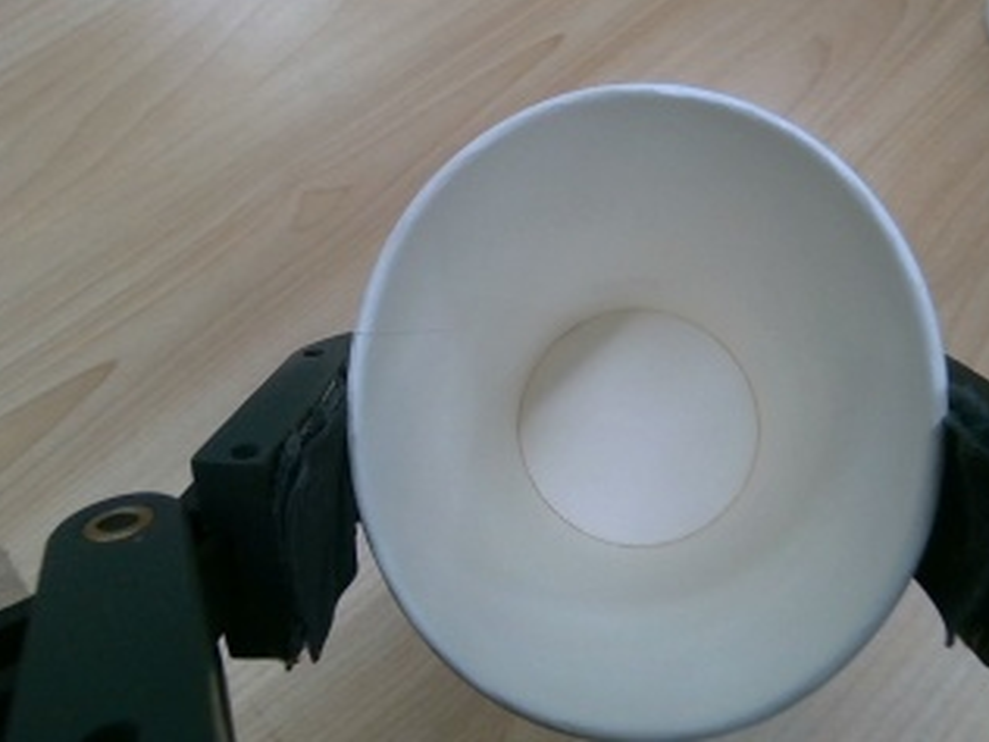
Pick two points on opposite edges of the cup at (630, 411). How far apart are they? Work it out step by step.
Physical size ≈ 7.2 cm
Opposite edges: (352, 411), (943, 411)
Size in the image = 943 - 352 = 591 px
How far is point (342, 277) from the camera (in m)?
0.204
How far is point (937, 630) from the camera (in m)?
0.185
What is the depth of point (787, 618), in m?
0.084
